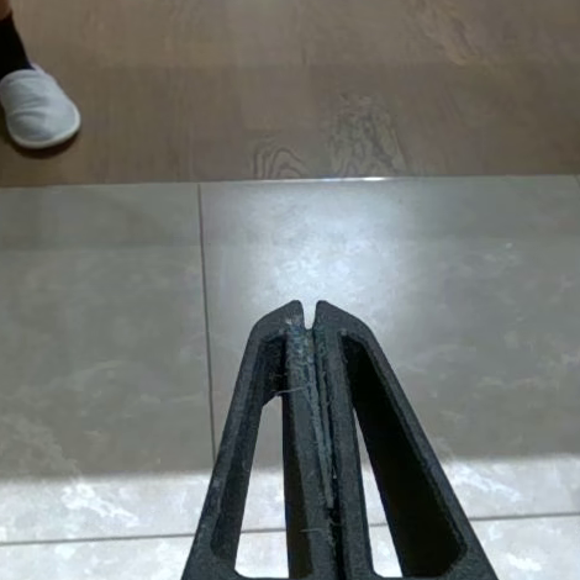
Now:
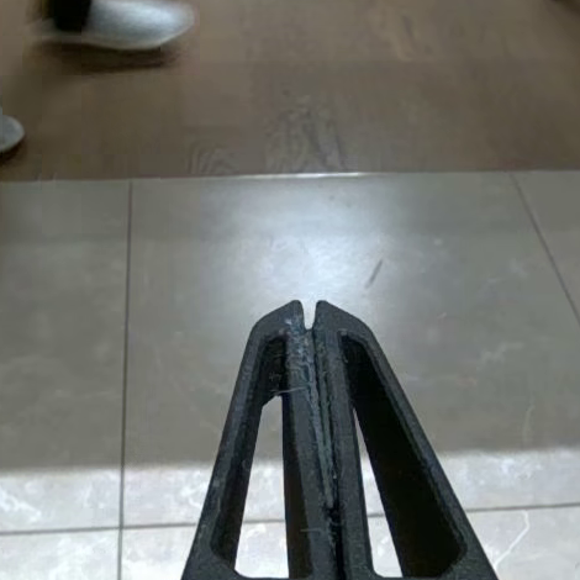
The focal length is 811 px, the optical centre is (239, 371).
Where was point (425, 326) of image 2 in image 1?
[503, 330]
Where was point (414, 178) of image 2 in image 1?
[478, 181]
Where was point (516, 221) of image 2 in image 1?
out of view
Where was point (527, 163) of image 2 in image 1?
out of view
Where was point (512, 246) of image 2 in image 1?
out of view
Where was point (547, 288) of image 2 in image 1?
out of view
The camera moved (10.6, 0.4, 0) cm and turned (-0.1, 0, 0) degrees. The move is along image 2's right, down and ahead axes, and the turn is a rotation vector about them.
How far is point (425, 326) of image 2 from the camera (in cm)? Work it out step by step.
In image 1: (503, 330)
Lens distortion: small
Corrected for the turn = (503, 330) rotated by (0.1, 0, 0) degrees = (503, 329)
Shift in x = 503 − 425 = 78 px
Pixels from centre = 503 − 239 = 264 px
Depth = (focal length × move right − pixels from centre × move ahead) / shift = (811 × 10.6 − 264 × 0) / 78 = (8596.6 − 0) / 78 = 8596.6 / 78 = 110.2 cm
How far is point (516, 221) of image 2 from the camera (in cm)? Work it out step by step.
In image 1: out of view, so can't triangulate
Depth by eye ≈ 124.5 cm
